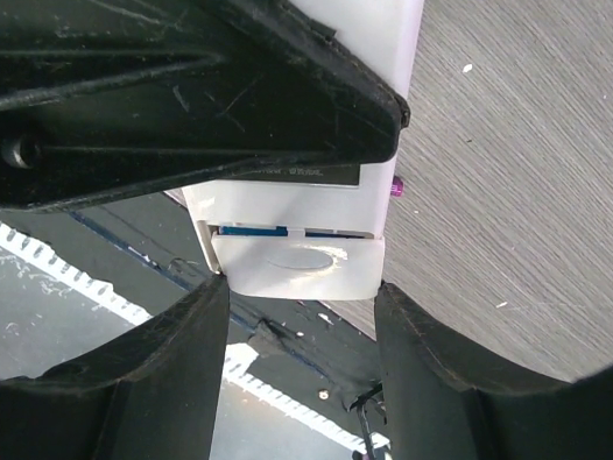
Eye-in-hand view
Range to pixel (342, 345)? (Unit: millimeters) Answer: 387 millimeters
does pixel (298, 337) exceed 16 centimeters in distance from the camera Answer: yes
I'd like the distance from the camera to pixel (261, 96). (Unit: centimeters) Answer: 7.9 centimeters
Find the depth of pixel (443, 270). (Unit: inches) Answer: 13.2 inches
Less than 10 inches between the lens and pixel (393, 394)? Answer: yes
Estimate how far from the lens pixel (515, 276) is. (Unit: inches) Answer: 13.2 inches
